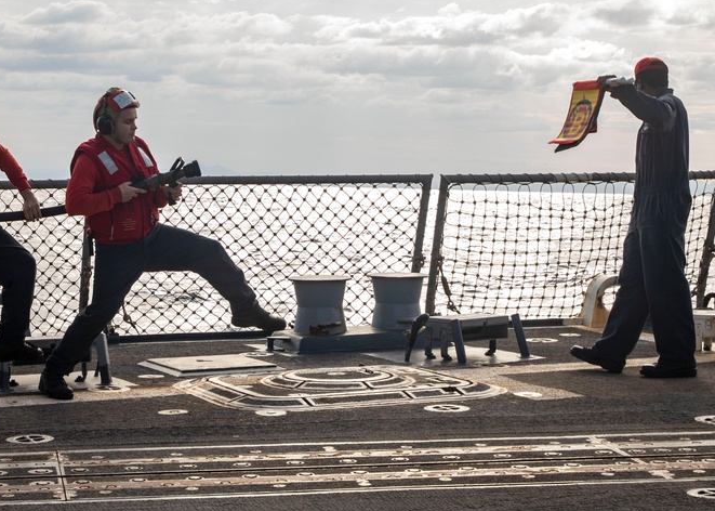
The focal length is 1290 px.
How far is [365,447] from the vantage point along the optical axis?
6.34 m

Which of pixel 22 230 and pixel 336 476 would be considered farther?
pixel 22 230

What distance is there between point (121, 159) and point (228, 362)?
1.86 meters

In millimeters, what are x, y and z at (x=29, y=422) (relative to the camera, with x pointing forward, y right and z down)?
(6971, -1789, 913)

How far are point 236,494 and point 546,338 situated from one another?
5.71m

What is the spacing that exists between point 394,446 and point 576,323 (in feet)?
18.3

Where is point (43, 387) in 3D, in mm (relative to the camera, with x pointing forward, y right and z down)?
(7771, -1908, 800)

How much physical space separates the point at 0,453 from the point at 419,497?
2.16 meters

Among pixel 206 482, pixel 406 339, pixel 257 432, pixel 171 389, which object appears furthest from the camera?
pixel 406 339

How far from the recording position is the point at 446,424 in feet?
22.7

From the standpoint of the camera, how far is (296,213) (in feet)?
41.4

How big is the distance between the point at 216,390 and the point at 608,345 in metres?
2.77

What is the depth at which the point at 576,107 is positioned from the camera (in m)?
8.45

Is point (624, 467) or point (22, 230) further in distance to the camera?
point (22, 230)

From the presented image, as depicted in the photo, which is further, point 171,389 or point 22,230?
point 22,230

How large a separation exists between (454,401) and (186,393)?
1.66 m

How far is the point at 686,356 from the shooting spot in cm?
873

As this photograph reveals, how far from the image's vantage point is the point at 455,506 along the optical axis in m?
5.23

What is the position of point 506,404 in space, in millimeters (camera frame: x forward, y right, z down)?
(7583, 868, 867)

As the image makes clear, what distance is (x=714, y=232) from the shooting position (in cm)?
1230

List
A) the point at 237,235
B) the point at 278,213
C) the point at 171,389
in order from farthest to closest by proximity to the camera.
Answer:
the point at 237,235 → the point at 278,213 → the point at 171,389

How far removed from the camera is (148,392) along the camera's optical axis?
8.00m

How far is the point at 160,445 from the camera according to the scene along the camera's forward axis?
21.0 ft
